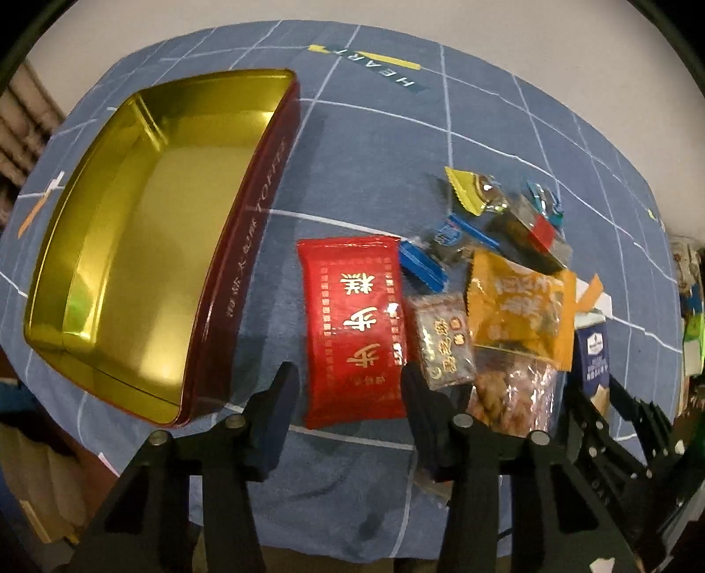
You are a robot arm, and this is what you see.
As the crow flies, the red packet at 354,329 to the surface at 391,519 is 12.7 centimeters.
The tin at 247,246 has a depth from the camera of 13.9 centimeters.
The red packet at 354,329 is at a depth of 14.3 centimeters.
